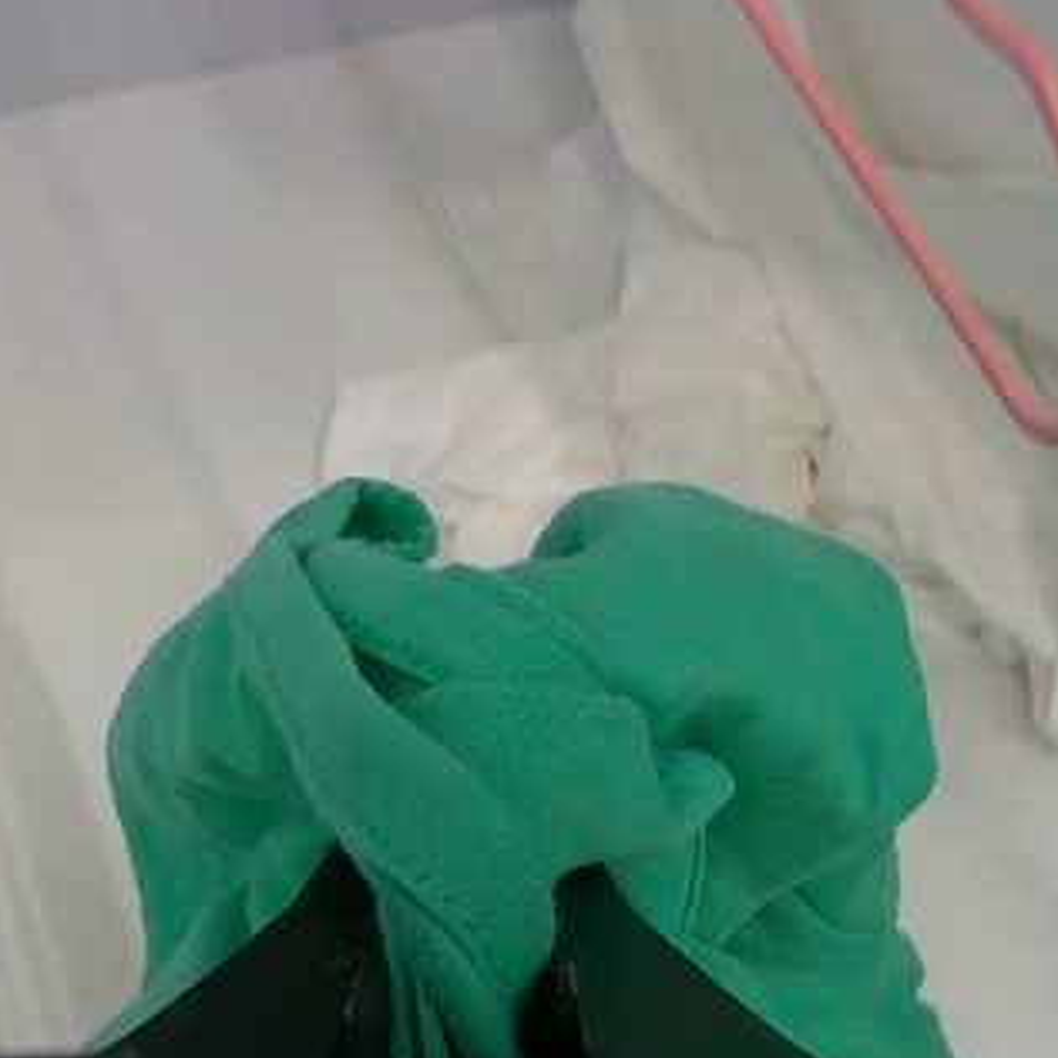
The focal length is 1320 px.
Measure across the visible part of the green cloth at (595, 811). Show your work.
True span ≈ 8.9 cm
Edges: (132, 857), (931, 778)
Span in pixels = √((931 − 132)² + (857 − 778)²) = 803 px
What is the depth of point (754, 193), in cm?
49.0
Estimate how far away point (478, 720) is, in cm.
11.7
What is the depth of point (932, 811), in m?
0.493
